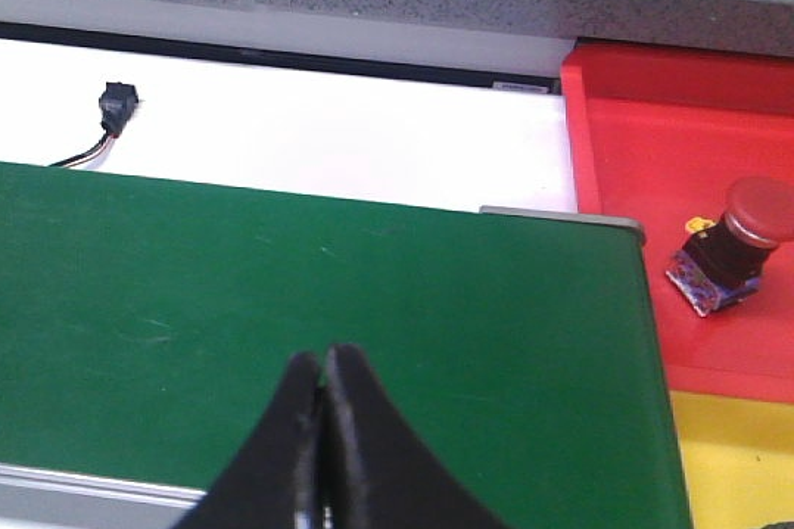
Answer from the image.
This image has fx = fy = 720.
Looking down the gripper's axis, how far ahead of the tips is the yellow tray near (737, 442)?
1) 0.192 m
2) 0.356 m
1
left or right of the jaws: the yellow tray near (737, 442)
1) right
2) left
1
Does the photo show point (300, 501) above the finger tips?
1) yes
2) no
2
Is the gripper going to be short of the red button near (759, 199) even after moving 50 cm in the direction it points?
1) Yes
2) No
2
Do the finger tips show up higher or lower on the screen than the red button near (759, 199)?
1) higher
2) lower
2
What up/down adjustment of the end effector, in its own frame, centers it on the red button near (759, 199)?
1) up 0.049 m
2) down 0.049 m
2
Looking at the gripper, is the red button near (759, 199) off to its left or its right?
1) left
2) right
2
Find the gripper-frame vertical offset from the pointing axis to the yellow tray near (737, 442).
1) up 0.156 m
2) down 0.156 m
2
